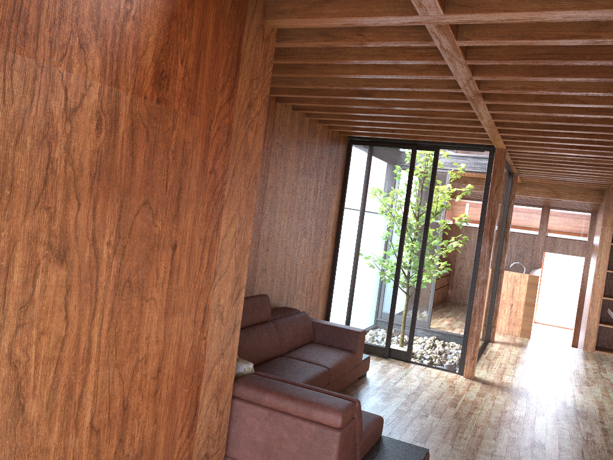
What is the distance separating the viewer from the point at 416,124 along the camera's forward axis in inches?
185

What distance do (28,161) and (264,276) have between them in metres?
3.14

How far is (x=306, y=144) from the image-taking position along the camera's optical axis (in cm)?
492

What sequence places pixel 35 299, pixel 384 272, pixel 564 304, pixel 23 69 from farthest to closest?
1. pixel 564 304
2. pixel 384 272
3. pixel 35 299
4. pixel 23 69

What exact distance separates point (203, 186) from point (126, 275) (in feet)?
1.69

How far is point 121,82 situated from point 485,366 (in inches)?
205

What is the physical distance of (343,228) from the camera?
19.3 feet

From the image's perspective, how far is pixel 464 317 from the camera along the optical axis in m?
8.98

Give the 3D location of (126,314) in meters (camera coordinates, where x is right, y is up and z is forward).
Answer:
(-0.66, -0.29, 1.87)

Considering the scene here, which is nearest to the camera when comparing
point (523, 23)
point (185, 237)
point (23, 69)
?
point (23, 69)

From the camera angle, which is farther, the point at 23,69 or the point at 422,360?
the point at 422,360

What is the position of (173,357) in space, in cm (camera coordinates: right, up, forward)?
(-57, -50, 215)

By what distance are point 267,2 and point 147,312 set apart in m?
1.48

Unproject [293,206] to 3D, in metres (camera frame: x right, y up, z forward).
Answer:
(-0.20, 0.24, 4.83)

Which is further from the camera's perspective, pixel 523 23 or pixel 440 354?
pixel 440 354

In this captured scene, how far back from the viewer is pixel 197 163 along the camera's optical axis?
2120mm

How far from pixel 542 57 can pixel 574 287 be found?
1059cm

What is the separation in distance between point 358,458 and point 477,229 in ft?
27.5

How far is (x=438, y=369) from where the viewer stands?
17.9 ft

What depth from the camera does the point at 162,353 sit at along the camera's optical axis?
2.08 metres

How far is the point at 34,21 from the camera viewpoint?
1406mm

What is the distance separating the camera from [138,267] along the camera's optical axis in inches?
74.4

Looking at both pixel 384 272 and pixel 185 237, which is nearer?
pixel 185 237
